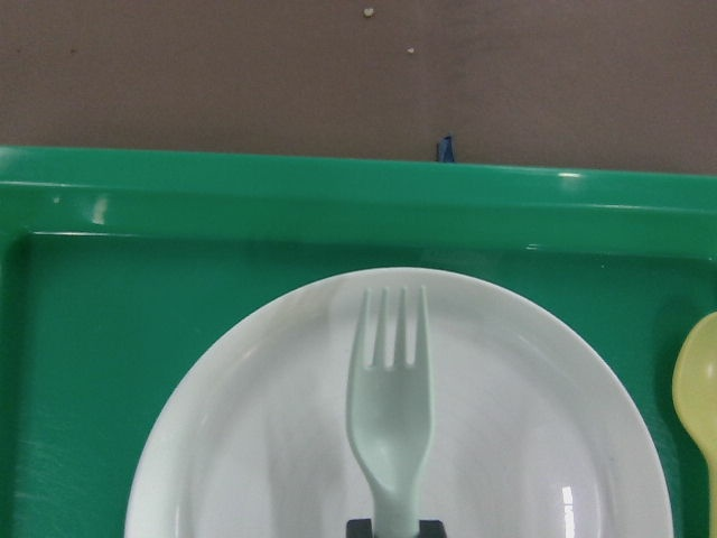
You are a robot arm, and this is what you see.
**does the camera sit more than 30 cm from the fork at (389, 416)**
No.

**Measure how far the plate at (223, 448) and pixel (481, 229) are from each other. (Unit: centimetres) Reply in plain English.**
approx 12.2 cm

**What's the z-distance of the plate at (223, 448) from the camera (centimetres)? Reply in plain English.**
Estimated at 18.4 cm.

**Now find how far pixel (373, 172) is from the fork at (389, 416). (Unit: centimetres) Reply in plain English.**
Approximately 8.3 cm.

